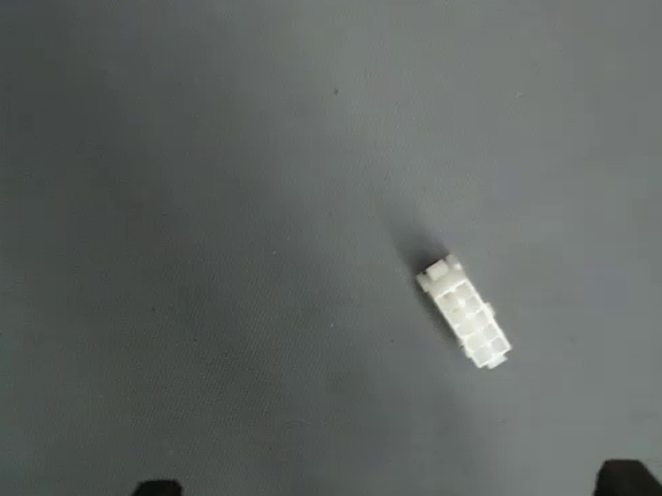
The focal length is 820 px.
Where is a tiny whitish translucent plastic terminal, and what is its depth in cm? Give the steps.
Location: (486, 344)
Opposite edges: (434, 264), (500, 363)
Size in pixels = sqrt((500 - 434)**2 + (363 - 264)**2) = 119 px
True size ~ 3.0 cm
Depth = focal length * true size / size in pixels = 820 * 3.0 / 119 = 20.7 cm
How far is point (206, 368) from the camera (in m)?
0.226
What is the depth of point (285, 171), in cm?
21.4
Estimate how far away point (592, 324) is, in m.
0.226
